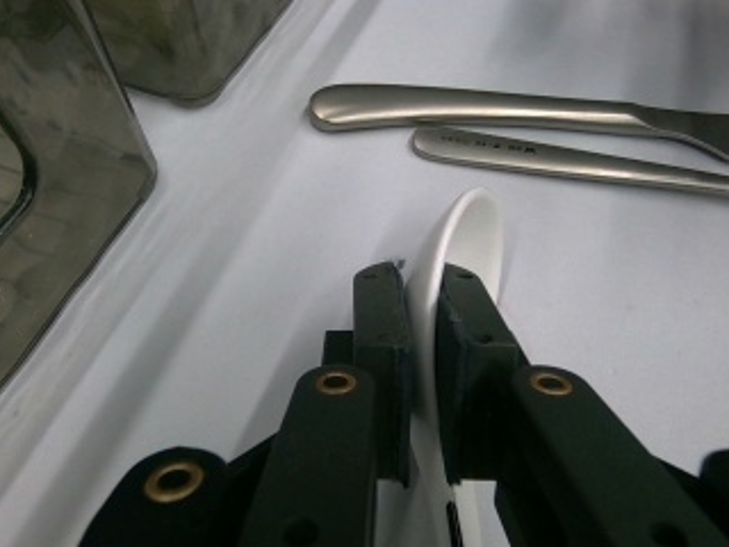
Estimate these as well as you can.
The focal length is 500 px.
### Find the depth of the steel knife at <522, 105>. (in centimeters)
Its depth is about 16.2 centimeters.

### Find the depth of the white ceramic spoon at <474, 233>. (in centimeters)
Its depth is about 13.4 centimeters.

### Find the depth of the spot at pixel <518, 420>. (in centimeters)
Its depth is about 6.4 centimeters.

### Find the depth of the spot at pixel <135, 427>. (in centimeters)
Its depth is about 11.1 centimeters.

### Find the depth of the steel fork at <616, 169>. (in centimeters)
Its depth is about 15.2 centimeters.

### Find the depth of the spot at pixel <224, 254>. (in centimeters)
Its depth is about 13.5 centimeters.

